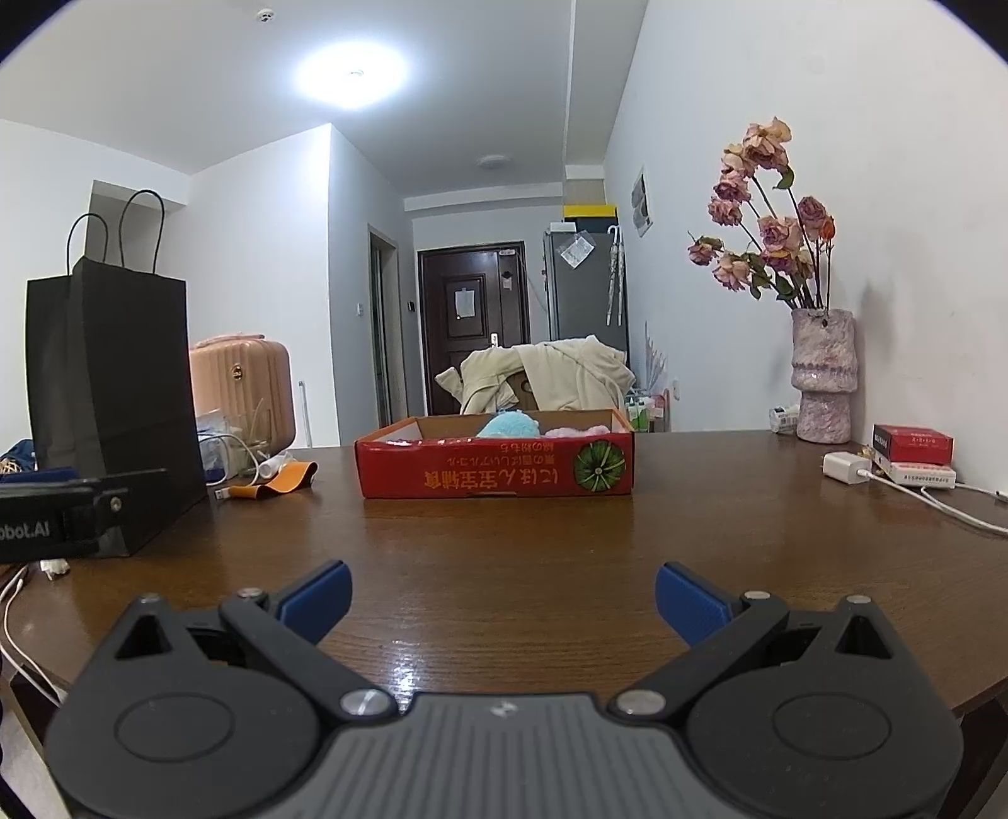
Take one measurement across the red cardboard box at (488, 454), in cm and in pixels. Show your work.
True span ≈ 32.3 cm
Endpoints: (354, 457), (635, 452)
Apparent span = √((635 − 354)² + (457 − 452)²) = 281 px
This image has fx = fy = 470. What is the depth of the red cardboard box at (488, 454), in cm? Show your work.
Depth = focal length × true span / apparent span = 470 × 32.3 / 281 = 54.0 cm
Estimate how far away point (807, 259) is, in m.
0.656
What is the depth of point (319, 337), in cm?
289.9
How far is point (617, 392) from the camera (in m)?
1.352
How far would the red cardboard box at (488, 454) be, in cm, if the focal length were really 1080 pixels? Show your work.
Depth = focal length × true span / apparent span = 1080 × 32.3 / 281 = 124.1 cm
